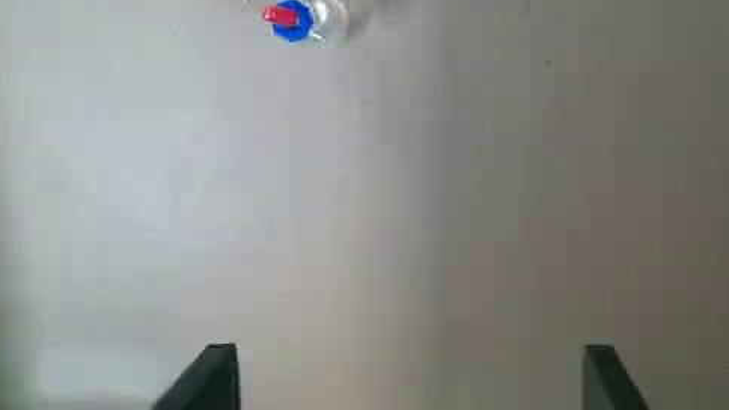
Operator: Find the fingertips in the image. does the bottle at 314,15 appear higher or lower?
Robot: higher
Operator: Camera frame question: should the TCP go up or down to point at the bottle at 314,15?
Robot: up
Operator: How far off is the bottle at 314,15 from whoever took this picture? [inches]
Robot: 20.5 in
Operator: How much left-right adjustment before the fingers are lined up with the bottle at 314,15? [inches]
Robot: left: 4.4 in
